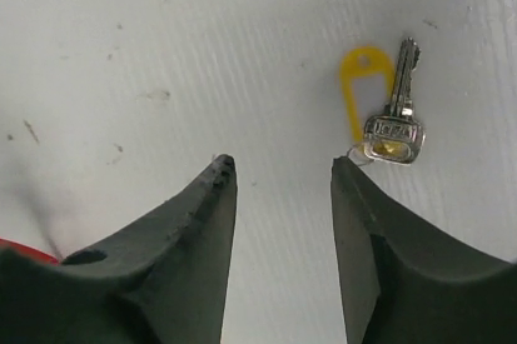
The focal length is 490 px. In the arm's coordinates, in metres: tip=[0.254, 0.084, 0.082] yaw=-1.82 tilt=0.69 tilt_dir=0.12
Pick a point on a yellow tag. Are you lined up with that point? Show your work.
Yellow tag: pixel (366, 69)
Going straight down, the gripper lands at: (329, 114)
Error right in the image: about 0.014 m
Error up in the image: about 0.020 m
Image right, in the arm's axes = (cos(yaw), sin(yaw)) = (cos(-1.82), sin(-1.82)) = (-0.247, -0.969)
Image up, in the arm's axes = (-sin(yaw), cos(yaw)) = (0.969, -0.247)
Move = error right * image right + error up * image up = 0.014 * (-0.247, -0.969) + 0.020 * (0.969, -0.247) = (0.016, -0.019) m
New position = tip + move = (0.254, 0.084) + (0.016, -0.019) = (0.270, 0.065) m
Distance to move = sqrt(0.016^2 + (-0.019)^2) = 0.025 m
Lined up (within 0.02 m)? 0.025 >= 0.02, so no
